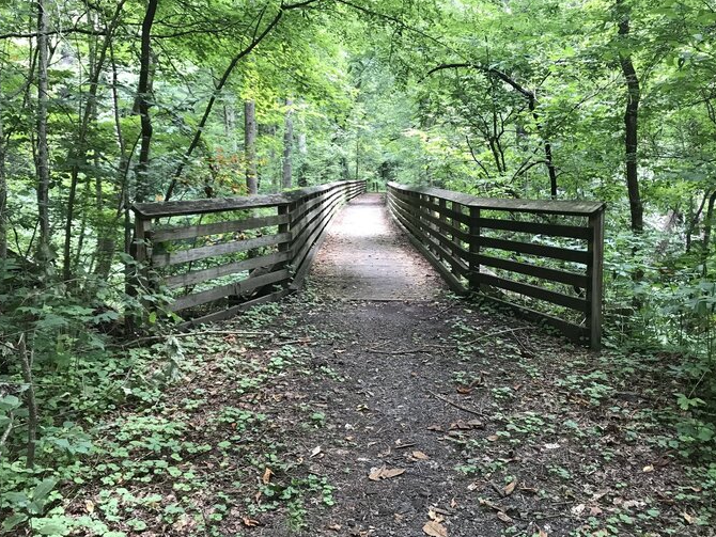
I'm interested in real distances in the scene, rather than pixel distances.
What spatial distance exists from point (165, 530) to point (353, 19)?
6.91m

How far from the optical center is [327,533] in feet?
8.97

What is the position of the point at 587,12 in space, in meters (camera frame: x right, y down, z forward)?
(3.61, -4.04, 7.90)

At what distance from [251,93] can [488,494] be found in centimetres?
708

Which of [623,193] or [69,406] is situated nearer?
[69,406]

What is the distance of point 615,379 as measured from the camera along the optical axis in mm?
4309

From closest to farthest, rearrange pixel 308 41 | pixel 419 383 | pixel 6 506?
pixel 6 506
pixel 419 383
pixel 308 41

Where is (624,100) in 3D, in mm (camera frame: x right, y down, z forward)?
(3985, -2502, 7453)

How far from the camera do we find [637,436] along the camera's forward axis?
137 inches

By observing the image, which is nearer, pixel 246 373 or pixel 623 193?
pixel 246 373

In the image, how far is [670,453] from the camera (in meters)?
3.27

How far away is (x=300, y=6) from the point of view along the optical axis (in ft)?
21.3

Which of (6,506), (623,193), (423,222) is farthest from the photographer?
(423,222)

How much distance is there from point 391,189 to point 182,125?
47.1ft

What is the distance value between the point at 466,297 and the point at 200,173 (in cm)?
413

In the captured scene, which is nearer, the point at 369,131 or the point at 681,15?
the point at 681,15

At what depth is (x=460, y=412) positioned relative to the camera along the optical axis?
4.02 m

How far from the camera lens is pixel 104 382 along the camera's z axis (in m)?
4.02

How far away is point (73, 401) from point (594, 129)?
8228 millimetres

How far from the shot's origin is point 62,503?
8.98 feet

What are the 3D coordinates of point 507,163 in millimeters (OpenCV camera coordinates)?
(3647, -2554, 12168)

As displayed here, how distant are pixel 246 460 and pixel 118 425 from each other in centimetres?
101

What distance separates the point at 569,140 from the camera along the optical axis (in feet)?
27.5
